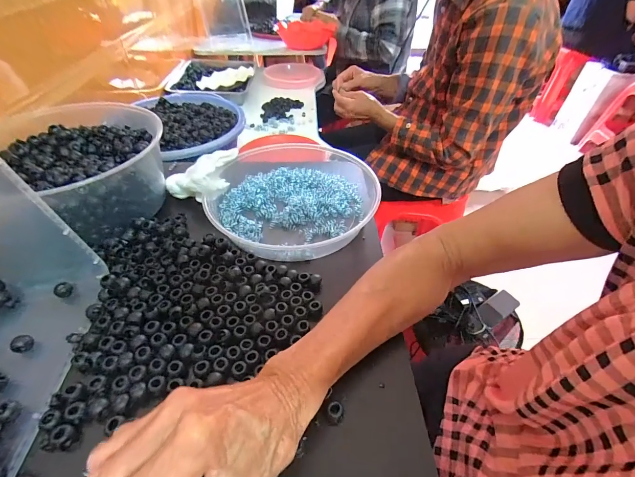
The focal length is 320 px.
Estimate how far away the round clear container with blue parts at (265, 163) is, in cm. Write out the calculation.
Opposite edges: (201, 202), (379, 202)
True span ≈ 24.7 cm
Span in the image = 379 − 201 = 178 px
Distance = focal length × true span ÷ span in the image = 320 × 24.7 ÷ 178 = 44.4 cm
